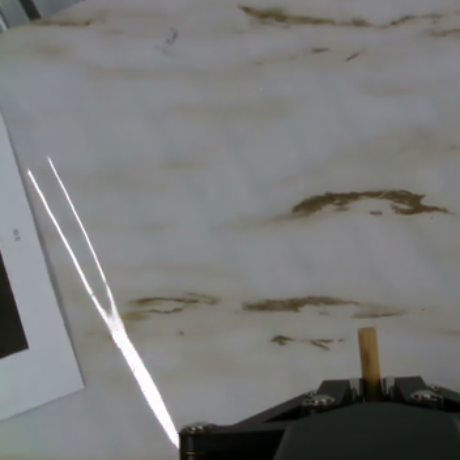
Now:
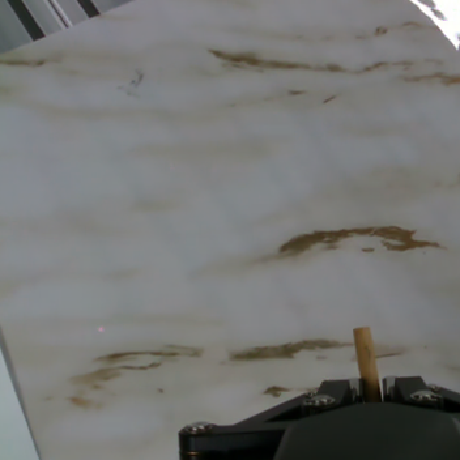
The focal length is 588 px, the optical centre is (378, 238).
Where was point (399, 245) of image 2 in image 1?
[407, 209]
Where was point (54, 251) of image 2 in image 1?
[95, 204]
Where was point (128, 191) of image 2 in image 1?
[159, 150]
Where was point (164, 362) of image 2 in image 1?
[185, 308]
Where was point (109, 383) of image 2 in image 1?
[139, 322]
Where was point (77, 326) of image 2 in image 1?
[114, 271]
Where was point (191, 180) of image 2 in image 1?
[215, 140]
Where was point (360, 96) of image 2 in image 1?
[383, 53]
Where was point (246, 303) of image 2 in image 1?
[259, 259]
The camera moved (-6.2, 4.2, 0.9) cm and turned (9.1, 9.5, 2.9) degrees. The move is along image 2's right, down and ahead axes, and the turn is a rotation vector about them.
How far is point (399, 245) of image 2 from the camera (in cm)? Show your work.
Same point in image 1: (407, 209)
Lens distortion: small
With the camera's turn undone = (407, 209) rotated by (-9.1, -9.5, -2.9) degrees = (310, 304)
Disparity in x = 310 - 399 = -89 px
Pixels from centre = 310 - 378 = -68 px
Depth = (focal length * move right - pixels from centre * move ahead) / disparity = (588 * (-6.2) - (-68) * 0.9) / (-89) = (-3645.6 - (-61.2)) / (-89) = -3584.4 / (-89) = 40.3 cm
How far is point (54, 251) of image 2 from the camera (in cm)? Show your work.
Same point in image 1: (95, 204)
Lens distortion: small
With the camera's turn undone = (95, 204) rotated by (-9.1, -9.5, -2.9) degrees = (-38, 318)
Disparity in x = -38 - 54 = -92 px
Pixels from centre = -38 - 378 = -416 px
Depth = (focal length * move right - pixels from centre * move ahead) / disparity = (588 * (-6.2) - (-416) * 0.9) / (-92) = (-3645.6 - (-374.4)) / (-92) = -3271.2 / (-92) = 35.6 cm
